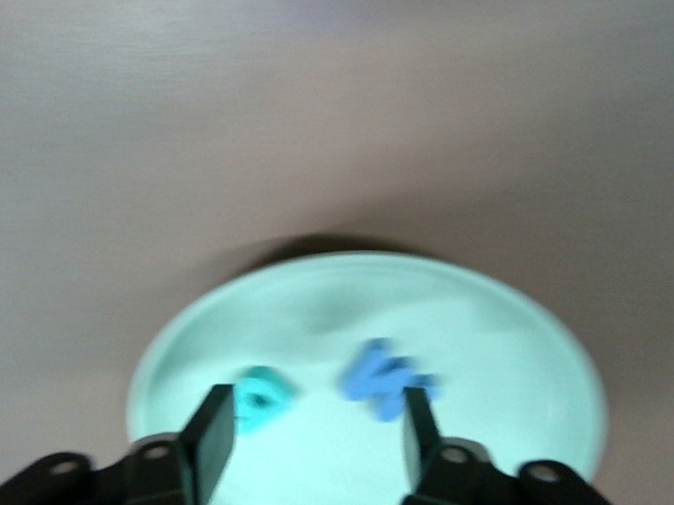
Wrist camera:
Can you measure the mint green plate at <505, 338> to the blue letter at <381, 377>?
I get 56 millimeters.

Now determine: point <392, 40> or the blue letter at <381, 377>, which is farther from the camera?
It's the blue letter at <381, 377>.

camera to point <286, 431> distance pls
Approximately 239 millimeters.

Estimate how far from the lens the teal letter at <261, 398> is.
Maybe 219 millimeters.

The mint green plate at <505, 338> farther than point <155, 49> by?
Depth difference is 38 millimeters.

Now find how far the teal letter at <261, 398> is from point <385, 226>.
~99 millimeters

If I drew a straight line from point <286, 431> to point <392, 40>, how long would it be?
Estimated: 185 millimeters.

What's the camera depth reading for point <557, 360>?
I'd say 184 millimeters.

